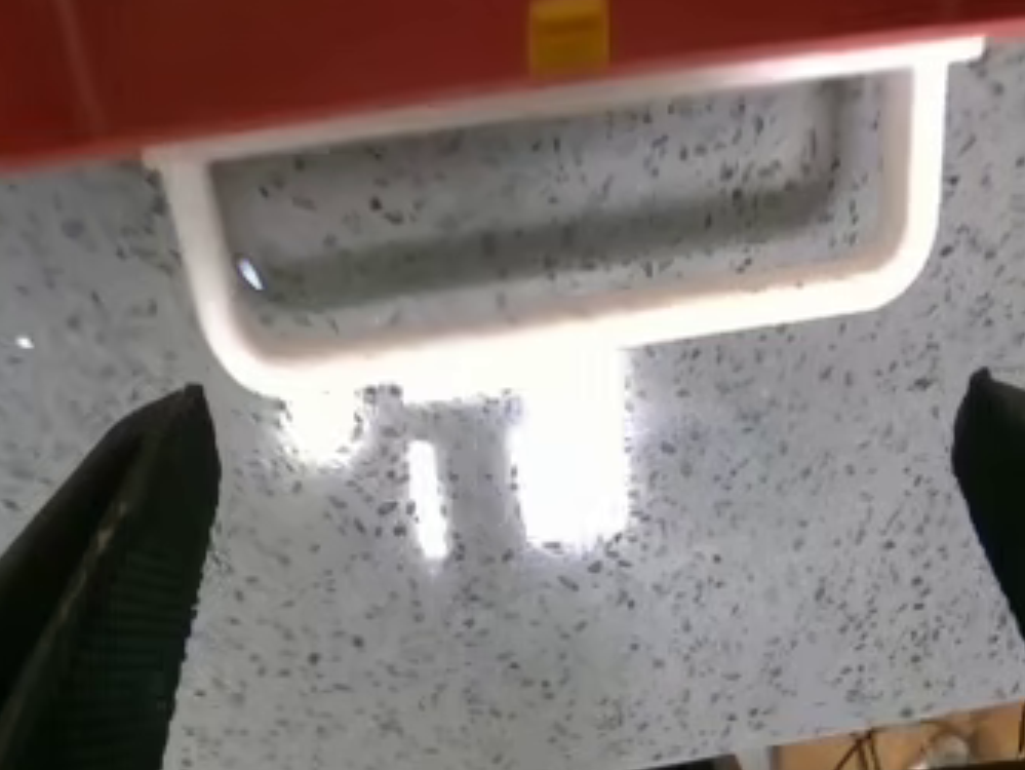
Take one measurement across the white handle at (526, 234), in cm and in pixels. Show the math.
Real size ≈ 14.8 cm
Opposite edges: (193, 285), (941, 171)
Size in pixels = √((941 - 193)² + (285 - 171)²) = 757 px
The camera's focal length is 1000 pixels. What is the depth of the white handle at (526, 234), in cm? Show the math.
Distance = focal length × real size / size in pixels = 1000 × 14.8 / 757 = 19.6 cm
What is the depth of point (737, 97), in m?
0.223
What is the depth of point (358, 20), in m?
0.206
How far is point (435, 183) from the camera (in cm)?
22.1
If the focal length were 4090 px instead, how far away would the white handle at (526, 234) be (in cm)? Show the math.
Distance = focal length × real size / size in pixels = 4090 × 14.8 / 757 = 80.0 cm
